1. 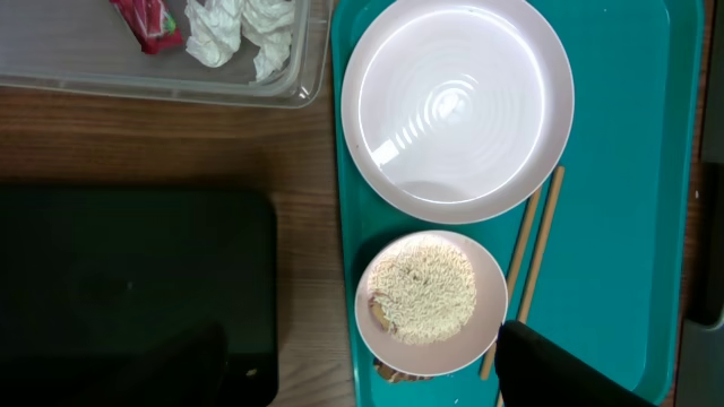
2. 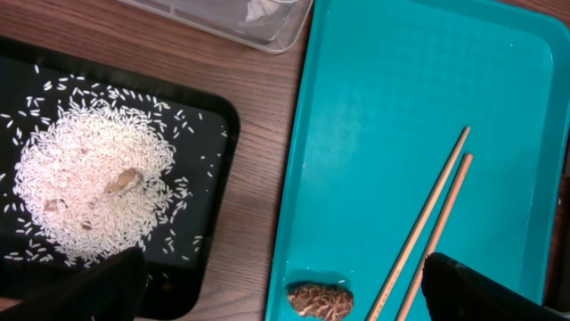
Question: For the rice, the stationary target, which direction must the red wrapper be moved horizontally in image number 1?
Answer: right

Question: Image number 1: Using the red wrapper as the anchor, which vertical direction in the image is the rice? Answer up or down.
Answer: down

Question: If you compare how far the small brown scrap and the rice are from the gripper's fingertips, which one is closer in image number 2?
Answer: small brown scrap

